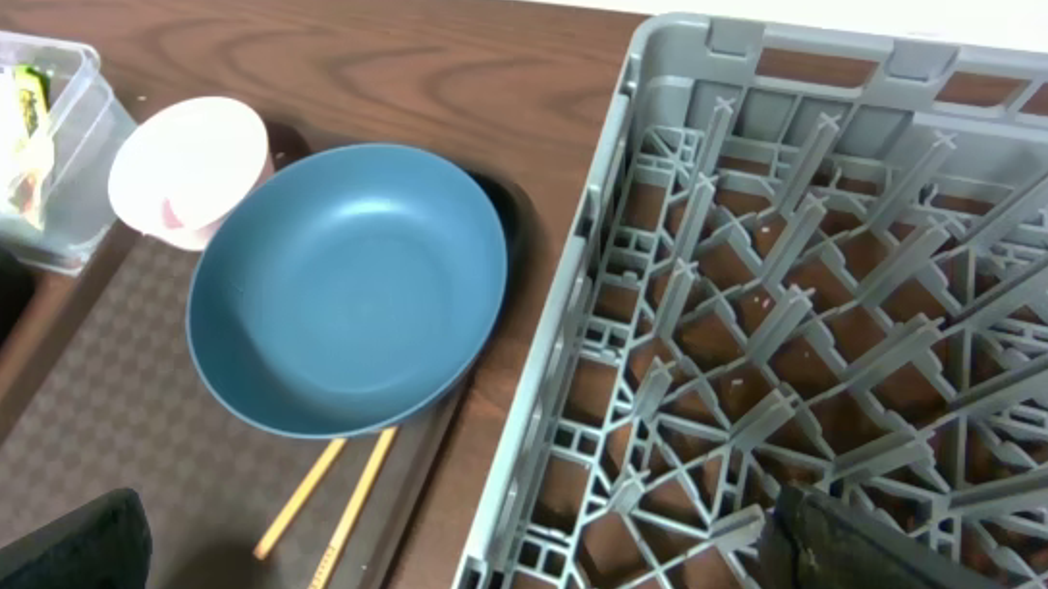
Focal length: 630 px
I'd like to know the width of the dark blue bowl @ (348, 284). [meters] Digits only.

0.204

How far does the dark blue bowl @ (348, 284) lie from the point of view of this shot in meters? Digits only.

0.430

